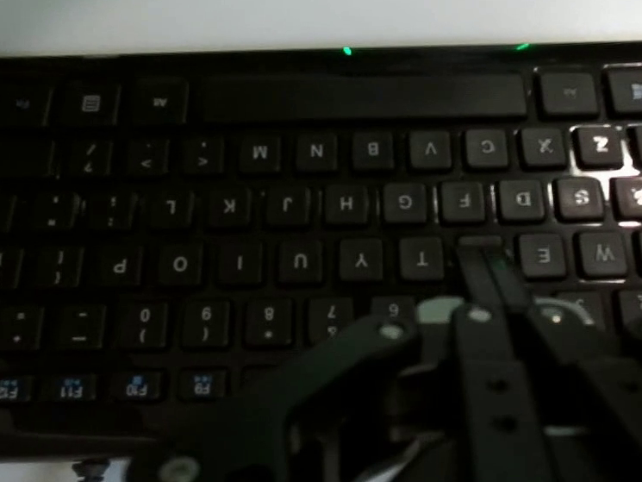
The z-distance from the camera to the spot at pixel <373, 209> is two hundred six millimetres.
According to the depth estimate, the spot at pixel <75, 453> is one hundred ninety-one millimetres from the camera.
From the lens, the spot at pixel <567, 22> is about two hundred thirty-six millimetres away.
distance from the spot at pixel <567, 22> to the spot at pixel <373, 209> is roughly one hundred eleven millimetres
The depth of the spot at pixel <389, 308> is one hundred ninety-two millimetres.
